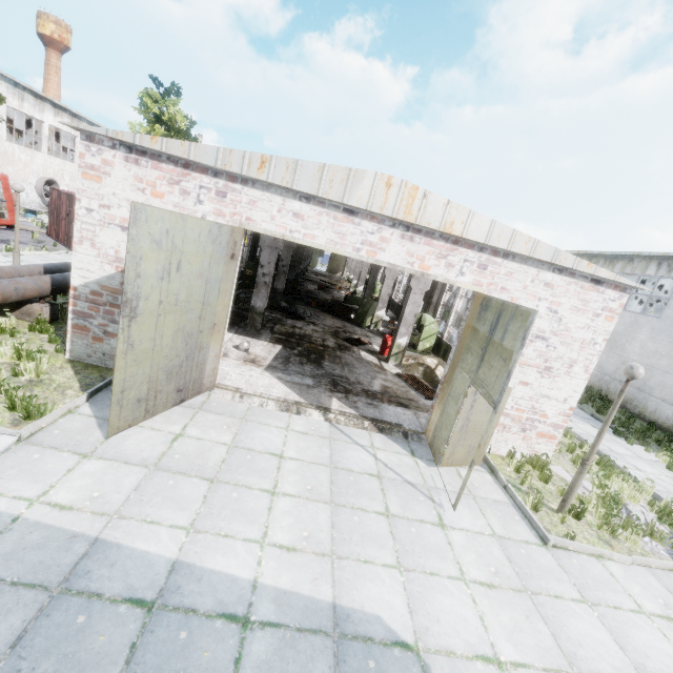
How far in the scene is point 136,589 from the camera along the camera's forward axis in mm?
3705

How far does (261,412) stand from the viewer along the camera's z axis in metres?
7.94

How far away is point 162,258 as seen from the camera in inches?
217

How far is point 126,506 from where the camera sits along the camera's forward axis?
4652mm

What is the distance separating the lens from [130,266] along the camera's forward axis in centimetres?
502

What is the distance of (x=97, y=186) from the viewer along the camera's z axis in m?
7.07

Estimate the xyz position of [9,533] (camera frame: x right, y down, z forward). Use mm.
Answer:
(-3802, 2296, 3918)

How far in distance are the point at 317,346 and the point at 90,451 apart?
9.13 m

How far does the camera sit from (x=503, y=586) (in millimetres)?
5008

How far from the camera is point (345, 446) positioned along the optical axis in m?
7.50

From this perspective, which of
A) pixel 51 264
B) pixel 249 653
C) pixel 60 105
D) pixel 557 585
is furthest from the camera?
pixel 60 105

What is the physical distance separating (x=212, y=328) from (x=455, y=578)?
20.8 ft

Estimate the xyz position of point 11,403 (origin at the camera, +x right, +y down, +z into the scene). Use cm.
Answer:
(-558, 114, 577)

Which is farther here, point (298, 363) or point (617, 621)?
point (298, 363)

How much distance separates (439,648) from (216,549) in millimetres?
2939

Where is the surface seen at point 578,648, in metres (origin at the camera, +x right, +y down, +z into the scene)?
(3.16, 4.06, 4.39)

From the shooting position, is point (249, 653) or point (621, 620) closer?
point (249, 653)

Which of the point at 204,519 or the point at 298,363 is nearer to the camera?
the point at 204,519

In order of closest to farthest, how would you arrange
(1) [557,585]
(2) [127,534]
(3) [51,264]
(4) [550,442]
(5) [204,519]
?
(2) [127,534], (5) [204,519], (1) [557,585], (4) [550,442], (3) [51,264]

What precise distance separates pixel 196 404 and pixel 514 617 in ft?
22.1

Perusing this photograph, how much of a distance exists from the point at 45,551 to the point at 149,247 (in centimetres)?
409

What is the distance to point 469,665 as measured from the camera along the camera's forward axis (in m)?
3.85

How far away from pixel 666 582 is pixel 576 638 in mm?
3078
